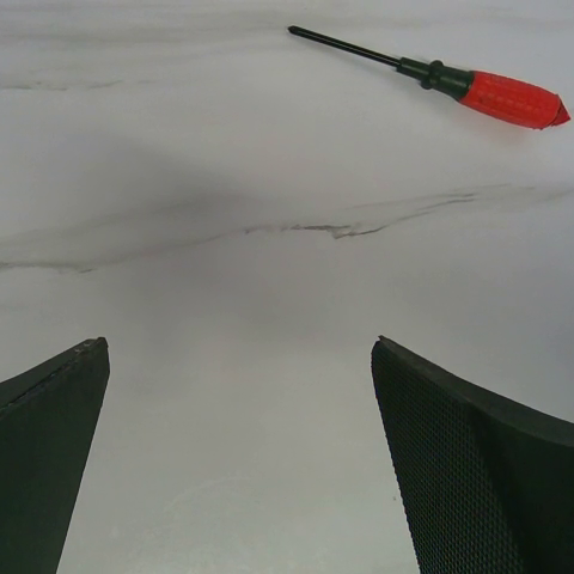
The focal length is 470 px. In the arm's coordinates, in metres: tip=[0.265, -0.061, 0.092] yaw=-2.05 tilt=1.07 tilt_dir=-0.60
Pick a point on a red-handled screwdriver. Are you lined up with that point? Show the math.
Red-handled screwdriver: pixel (511, 101)
Spot straight below the gripper: (191, 355)
Gap right in the picture ≈ 0.182 m
Gap up in the picture ≈ 0.146 m
Picture right, in the arm's axes = (cos(yaw), sin(yaw)) = (cos(-2.05), sin(-2.05)) = (-0.461, -0.887)
Picture up, in the arm's axes = (-sin(yaw), cos(yaw)) = (0.887, -0.461)
Move = gap right × picture right + gap up × picture up = 0.182 × (-0.461, -0.887) + 0.146 × (0.887, -0.461) = (0.046, -0.229) m
Target = tip + move = (0.265, -0.061) + (0.046, -0.229) = (0.311, -0.290) m
Distance to move = √(0.046² + (-0.229)²) = 0.234 m
Lined up (within 0.02 m)? 0.234 ≥ 0.02, so no
